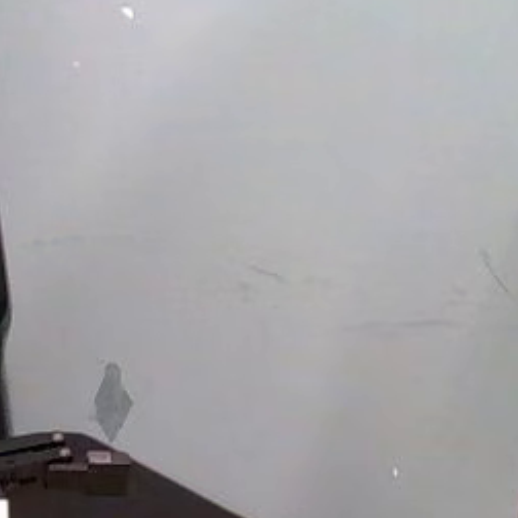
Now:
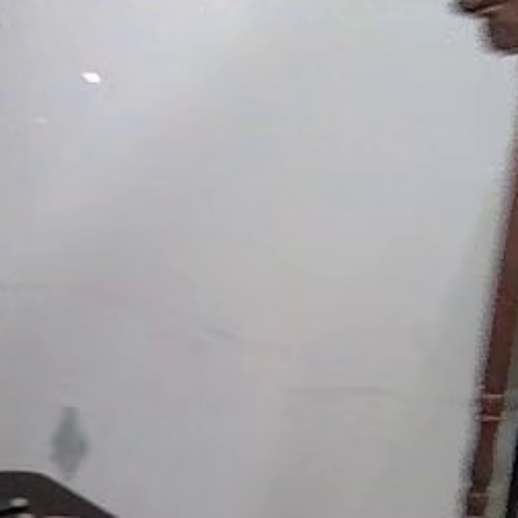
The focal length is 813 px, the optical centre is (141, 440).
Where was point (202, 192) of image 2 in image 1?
[246, 123]
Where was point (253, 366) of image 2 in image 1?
[304, 307]
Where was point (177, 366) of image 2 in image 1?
[223, 313]
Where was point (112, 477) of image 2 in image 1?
[156, 434]
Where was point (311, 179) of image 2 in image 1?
[364, 99]
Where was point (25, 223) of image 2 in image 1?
[62, 174]
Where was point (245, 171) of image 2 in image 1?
[292, 97]
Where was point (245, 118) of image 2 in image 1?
[291, 38]
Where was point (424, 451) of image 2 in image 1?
[492, 385]
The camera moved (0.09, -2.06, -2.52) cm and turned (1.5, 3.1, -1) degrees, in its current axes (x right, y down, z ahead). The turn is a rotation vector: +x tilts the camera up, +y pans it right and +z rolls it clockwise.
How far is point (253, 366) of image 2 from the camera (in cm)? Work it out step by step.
Same point in image 1: (304, 307)
Lens distortion: small
Corrected for the turn = (304, 307) rotated by (-1.5, -3.1, 1) degrees = (260, 332)
Parallax in y = 332 - 366 = -34 px
Pixels from centre = 332 - 440 = -108 px
Depth = (focal length * move down - pixels from centre * move ahead) / parallax = (813 * (-2.06) - (-108) * (-2.52)) / (-34) = (-1674.78 - 272.16) / (-34) = -1946.94 / (-34) = 57.3 cm
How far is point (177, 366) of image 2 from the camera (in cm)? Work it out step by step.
Same point in image 1: (223, 313)
Lens distortion: small
Corrected for the turn = (223, 313) rotated by (-1.5, -3.1, 1) degrees = (181, 336)
Parallax in y = 336 - 366 = -30 px
Pixels from centre = 336 - 440 = -104 px
Depth = (focal length * move down - pixels from centre * move ahead) / parallax = (813 * (-2.06) - (-104) * (-2.52)) / (-30) = (-1674.78 - 262.08) / (-30) = -1936.86 / (-30) = 64.6 cm
